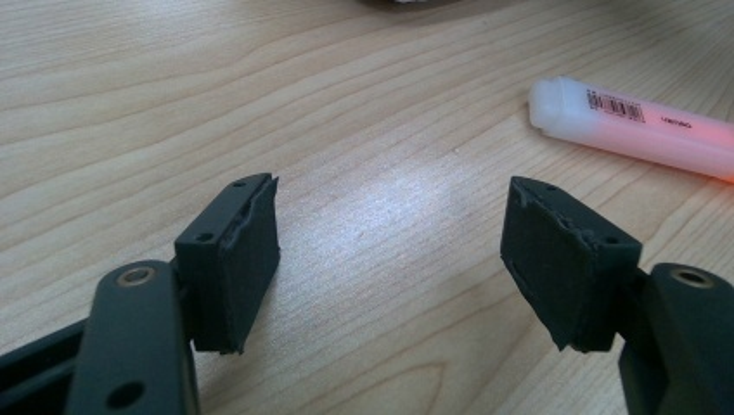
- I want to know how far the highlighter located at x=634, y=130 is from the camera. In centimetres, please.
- 14 centimetres
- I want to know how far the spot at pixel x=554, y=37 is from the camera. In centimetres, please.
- 18 centimetres
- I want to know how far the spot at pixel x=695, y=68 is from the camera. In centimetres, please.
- 20 centimetres
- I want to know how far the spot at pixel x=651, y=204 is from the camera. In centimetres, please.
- 14 centimetres
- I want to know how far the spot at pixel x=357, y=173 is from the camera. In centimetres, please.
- 12 centimetres
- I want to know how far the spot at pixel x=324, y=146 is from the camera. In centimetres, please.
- 13 centimetres
